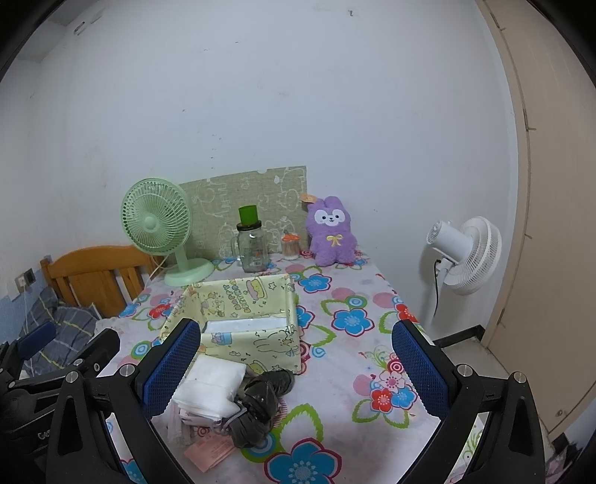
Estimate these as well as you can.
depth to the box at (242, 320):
0.427 m
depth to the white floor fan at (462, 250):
0.611 m
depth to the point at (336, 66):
0.556 m
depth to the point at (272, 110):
0.613 m
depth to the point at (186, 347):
0.089 m
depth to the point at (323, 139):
0.657 m
